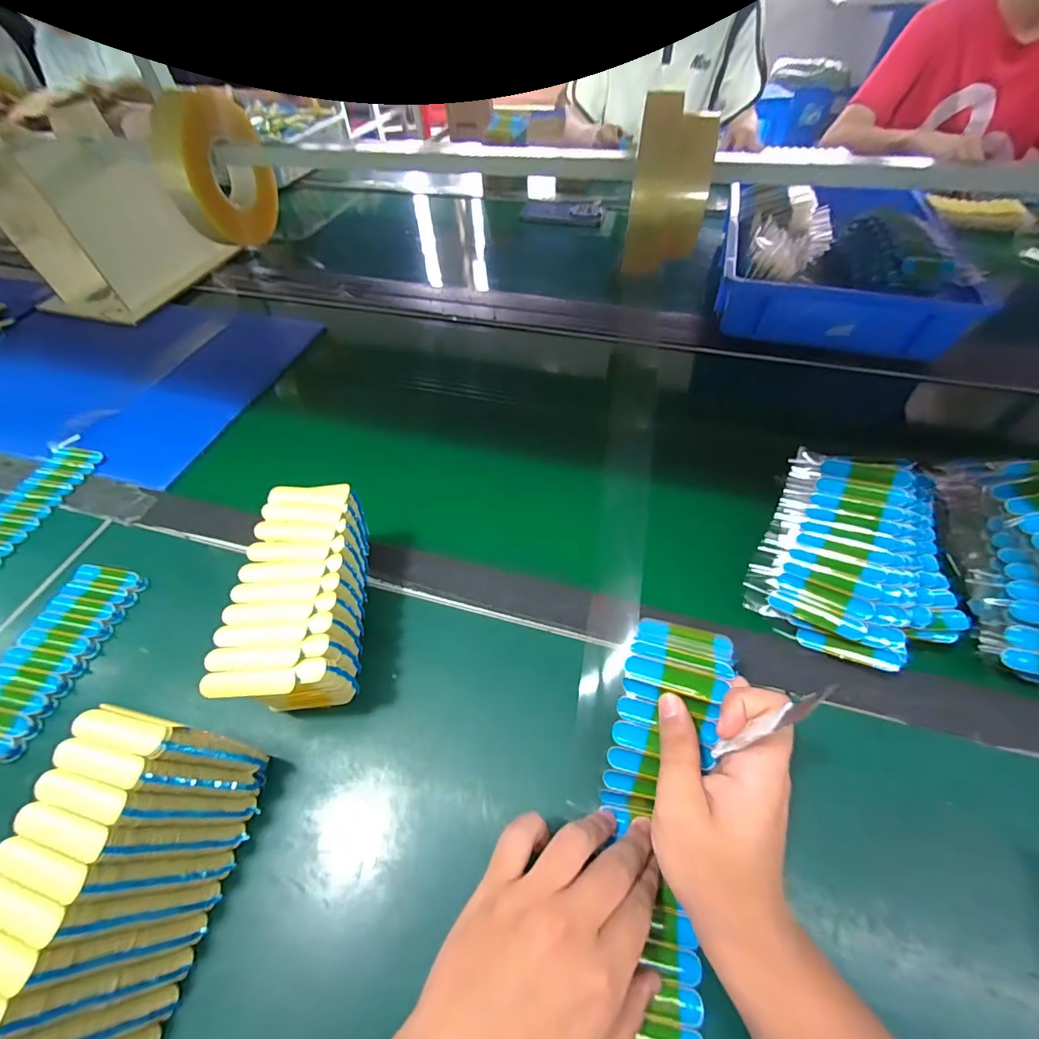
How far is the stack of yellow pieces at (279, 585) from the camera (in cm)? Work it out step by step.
Edges: (283, 486), (283, 712)
Physical size ≈ 17.5 cm
Apparent size = 712 - 486 = 226 px
Focal length ≈ 450 px
Distance = focal length × physical size / apparent size = 450 × 17.5 / 226 = 34.8 cm
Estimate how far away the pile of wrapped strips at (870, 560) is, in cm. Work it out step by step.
Edges: (743, 600), (959, 600)
Physical size ≈ 17.4 cm
Apparent size = 959 - 743 = 216 px
Distance = focal length × physical size / apparent size = 450 × 17.4 / 216 = 36.2 cm
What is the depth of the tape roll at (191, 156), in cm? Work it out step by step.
Edges: (179, 89), (250, 248)
Physical size ≈ 23.7 cm
Apparent size = √((250 - 179)² + (248 - 89)²) = 174 px
Distance = focal length × physical size / apparent size = 450 × 23.7 / 174 = 61.3 cm
